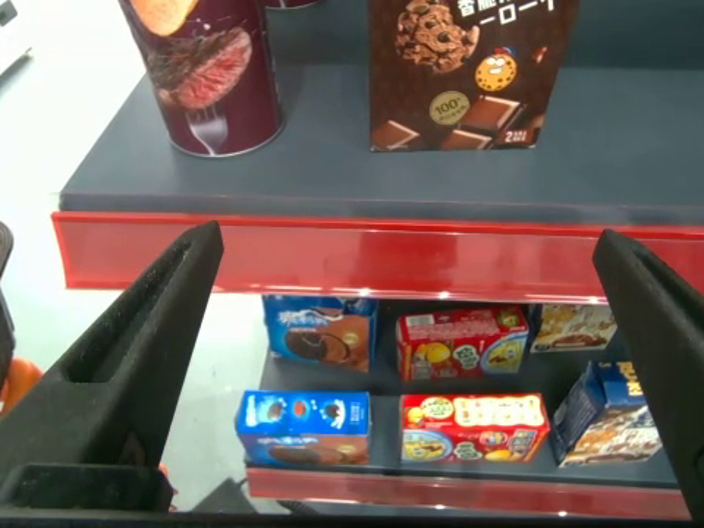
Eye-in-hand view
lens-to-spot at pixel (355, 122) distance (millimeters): 268
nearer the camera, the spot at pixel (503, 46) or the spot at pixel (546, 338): spot at pixel (503, 46)
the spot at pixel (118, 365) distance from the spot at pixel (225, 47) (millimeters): 171
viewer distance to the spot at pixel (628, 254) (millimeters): 113
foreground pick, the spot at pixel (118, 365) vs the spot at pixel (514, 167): spot at pixel (118, 365)
